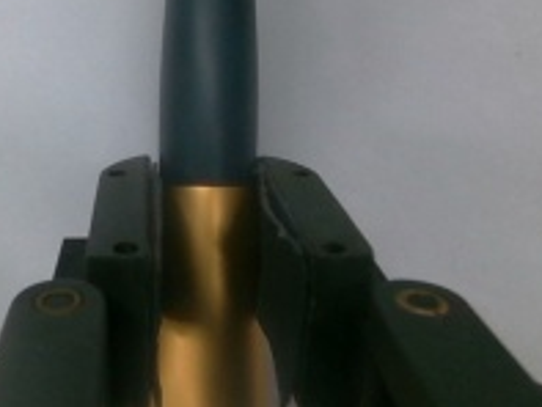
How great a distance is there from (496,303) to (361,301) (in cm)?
7.2

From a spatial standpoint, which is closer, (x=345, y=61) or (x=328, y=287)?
(x=328, y=287)

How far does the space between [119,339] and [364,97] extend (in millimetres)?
82

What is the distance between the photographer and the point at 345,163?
131mm

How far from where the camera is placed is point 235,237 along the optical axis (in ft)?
0.287

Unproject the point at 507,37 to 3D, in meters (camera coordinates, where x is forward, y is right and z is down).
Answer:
(0.132, 0.047, -0.034)

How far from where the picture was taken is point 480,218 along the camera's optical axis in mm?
133

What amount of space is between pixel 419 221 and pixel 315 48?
4.2 cm

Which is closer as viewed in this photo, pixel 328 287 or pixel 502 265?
pixel 328 287

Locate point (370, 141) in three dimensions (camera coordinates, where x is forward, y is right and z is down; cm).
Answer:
(13.1, 2.0, -1.3)

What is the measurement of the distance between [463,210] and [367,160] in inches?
0.85

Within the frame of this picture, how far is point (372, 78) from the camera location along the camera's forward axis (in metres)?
0.131

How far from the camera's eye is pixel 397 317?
0.216ft

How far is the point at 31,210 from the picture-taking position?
12.7cm

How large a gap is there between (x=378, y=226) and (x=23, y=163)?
0.078m

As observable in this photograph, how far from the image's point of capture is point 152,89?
0.419 feet

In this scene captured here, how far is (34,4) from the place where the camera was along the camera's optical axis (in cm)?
12.6

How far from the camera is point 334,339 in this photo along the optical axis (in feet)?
0.235

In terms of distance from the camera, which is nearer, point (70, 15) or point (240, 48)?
point (240, 48)

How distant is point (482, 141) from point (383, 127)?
20 mm

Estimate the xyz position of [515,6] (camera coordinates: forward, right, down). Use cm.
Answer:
(13.2, 4.9, -4.0)
